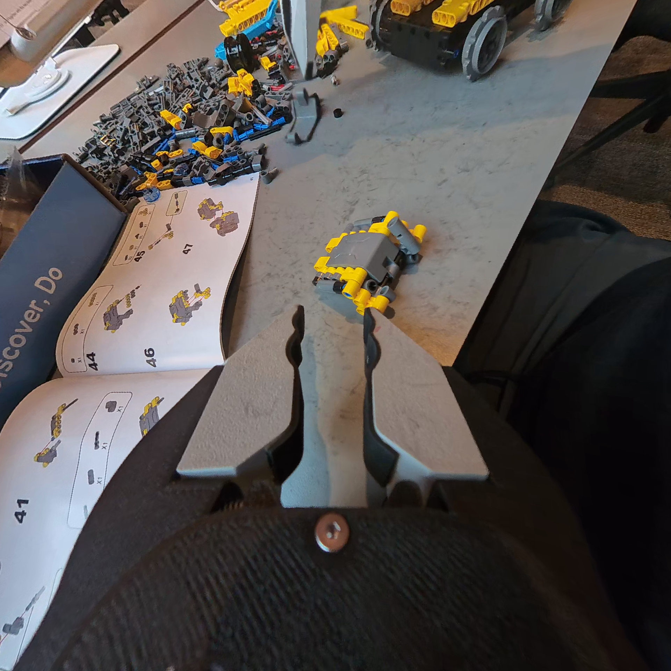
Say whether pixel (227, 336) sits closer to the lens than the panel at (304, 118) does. yep
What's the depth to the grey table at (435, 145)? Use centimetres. Its depth is about 21.6 centimetres.
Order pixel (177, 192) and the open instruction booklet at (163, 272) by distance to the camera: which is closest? The nearer one is the open instruction booklet at (163, 272).
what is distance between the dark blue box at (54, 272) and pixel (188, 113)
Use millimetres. Close to 222 millimetres.
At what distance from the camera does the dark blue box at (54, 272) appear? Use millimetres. The camera is 204 millimetres from the dark blue box at (54, 272).
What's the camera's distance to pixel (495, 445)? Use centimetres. It's 6.9 centimetres away.
